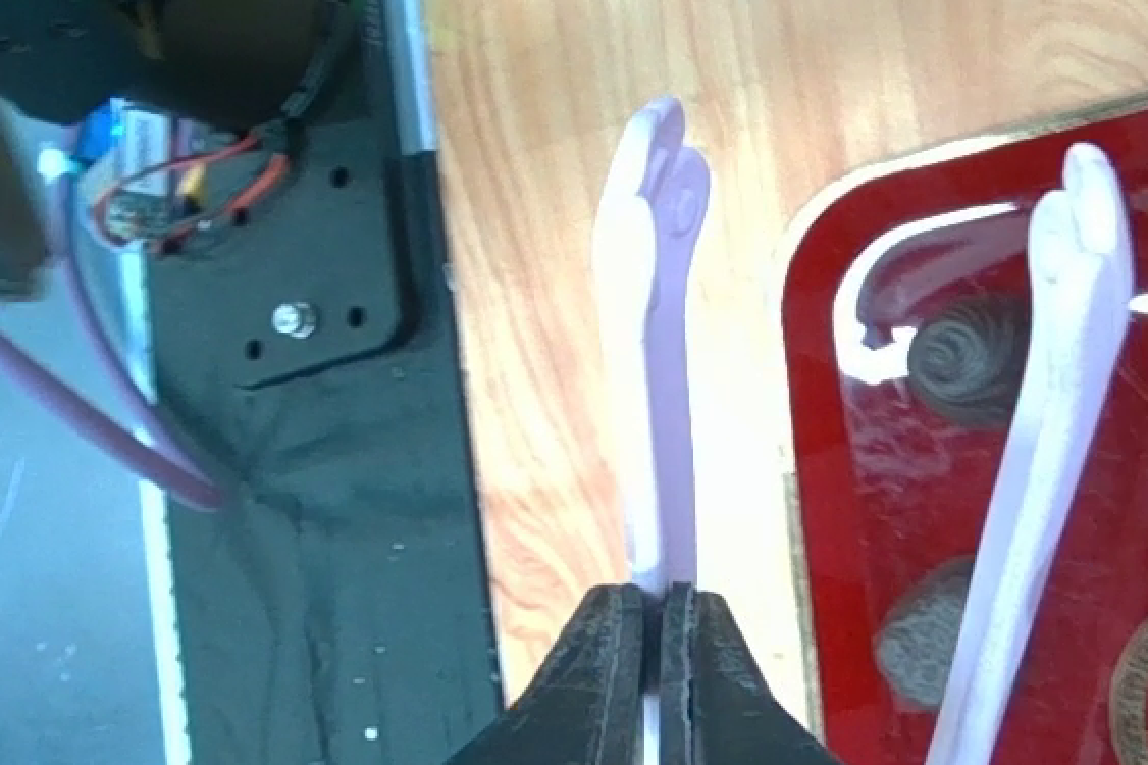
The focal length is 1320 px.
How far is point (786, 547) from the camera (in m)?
0.306
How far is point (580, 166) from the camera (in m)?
0.338
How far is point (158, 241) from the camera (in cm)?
40.7
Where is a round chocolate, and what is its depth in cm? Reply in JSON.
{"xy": [967, 349], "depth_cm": 27.7}
